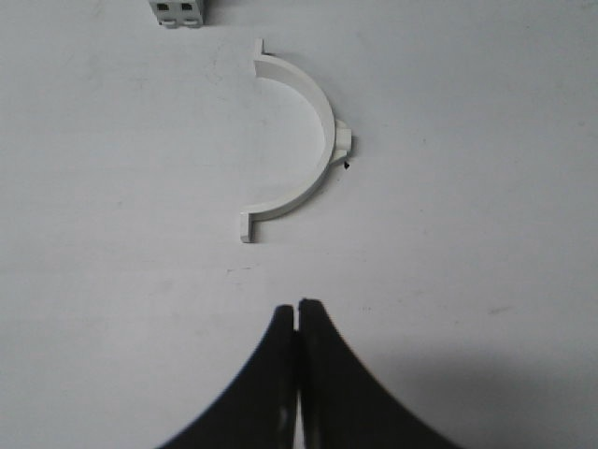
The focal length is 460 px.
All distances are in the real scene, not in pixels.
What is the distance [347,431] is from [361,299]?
0.240 metres

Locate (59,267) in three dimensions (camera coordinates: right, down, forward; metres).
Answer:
(-0.156, 0.035, 0.306)

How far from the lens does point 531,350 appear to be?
0.291m

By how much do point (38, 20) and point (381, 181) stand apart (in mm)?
293

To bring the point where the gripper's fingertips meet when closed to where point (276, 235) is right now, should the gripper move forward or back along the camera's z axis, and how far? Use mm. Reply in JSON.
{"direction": "forward", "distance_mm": 196}

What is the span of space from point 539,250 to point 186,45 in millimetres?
293

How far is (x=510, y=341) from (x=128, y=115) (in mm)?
302

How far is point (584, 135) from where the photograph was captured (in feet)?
1.091

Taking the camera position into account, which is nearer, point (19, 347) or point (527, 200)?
point (19, 347)

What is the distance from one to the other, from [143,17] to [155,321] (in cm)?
23.3

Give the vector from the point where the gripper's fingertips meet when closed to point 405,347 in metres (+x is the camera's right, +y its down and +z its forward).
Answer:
(0.066, 0.052, 0.175)

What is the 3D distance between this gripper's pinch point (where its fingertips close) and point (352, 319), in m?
0.186

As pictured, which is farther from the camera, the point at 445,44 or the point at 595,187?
the point at 445,44

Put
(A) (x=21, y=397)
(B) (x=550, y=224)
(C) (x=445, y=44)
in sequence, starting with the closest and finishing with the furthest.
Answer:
(A) (x=21, y=397), (B) (x=550, y=224), (C) (x=445, y=44)

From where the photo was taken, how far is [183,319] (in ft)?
0.972

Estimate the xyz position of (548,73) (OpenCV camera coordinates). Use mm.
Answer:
(189, -105, 347)

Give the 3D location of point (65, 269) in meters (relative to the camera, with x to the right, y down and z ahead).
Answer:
(-0.152, 0.037, 0.306)

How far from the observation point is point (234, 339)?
0.293m

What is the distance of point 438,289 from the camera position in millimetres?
301

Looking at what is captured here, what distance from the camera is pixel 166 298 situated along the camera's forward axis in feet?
0.985

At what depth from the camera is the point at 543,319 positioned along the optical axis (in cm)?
29.6

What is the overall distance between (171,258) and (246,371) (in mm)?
237

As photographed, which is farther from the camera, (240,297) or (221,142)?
(221,142)

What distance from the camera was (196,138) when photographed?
0.333 meters

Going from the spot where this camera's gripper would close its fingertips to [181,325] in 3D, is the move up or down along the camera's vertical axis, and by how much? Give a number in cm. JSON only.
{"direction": "down", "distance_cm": 4.0}

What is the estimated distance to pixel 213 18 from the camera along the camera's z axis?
0.362m

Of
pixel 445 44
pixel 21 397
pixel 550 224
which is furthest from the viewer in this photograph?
pixel 445 44
